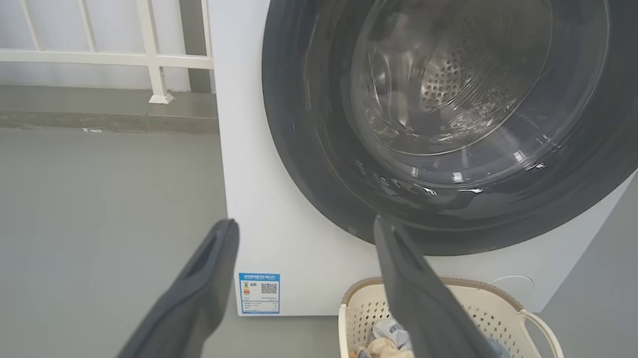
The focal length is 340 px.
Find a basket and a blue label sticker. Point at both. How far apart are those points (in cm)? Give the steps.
Basket: at (500, 317), depth ≈ 53.5 cm
Blue label sticker: at (259, 283), depth ≈ 54.1 cm
Difference in the image plane ≈ 38.4 cm
Depth difference = 54.1 − 53.5 = 0.6 cm
Straight-line distance = √(difference in the image plane² + depth difference²) = √(38.4² + 0.6²) = 38.4 cm
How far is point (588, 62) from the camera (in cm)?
38.3
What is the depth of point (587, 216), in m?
0.52
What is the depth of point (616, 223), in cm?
93.2
